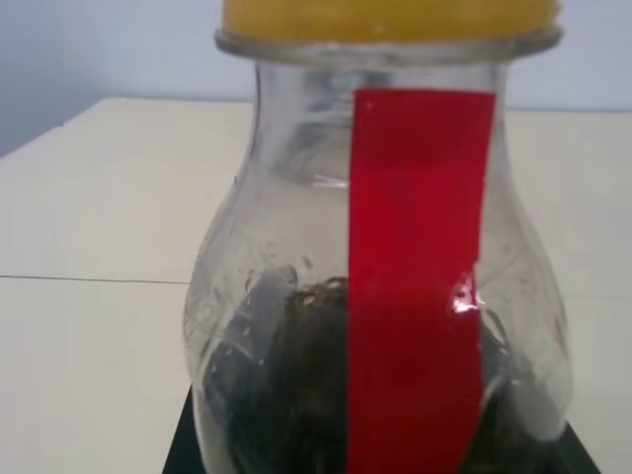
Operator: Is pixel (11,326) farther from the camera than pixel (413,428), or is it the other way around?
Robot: Pixel (11,326)
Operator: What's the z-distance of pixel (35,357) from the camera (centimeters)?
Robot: About 18.9cm
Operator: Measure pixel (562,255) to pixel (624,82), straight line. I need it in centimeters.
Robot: About 45.6cm
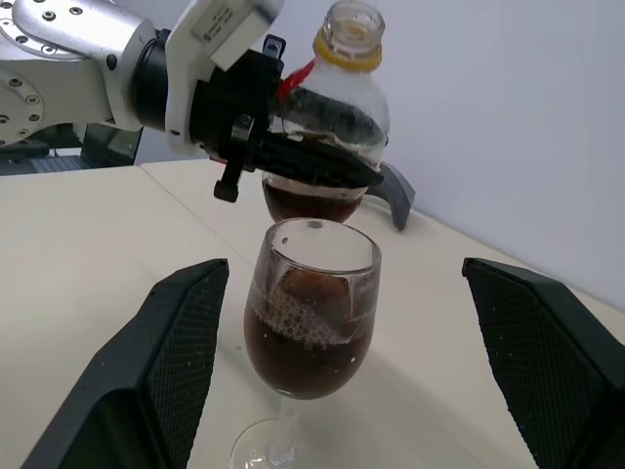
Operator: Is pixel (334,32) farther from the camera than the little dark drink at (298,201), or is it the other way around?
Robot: The little dark drink at (298,201)
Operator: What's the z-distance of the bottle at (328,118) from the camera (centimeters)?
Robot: About 19.6cm
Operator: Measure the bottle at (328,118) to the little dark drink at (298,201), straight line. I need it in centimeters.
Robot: About 5.0cm
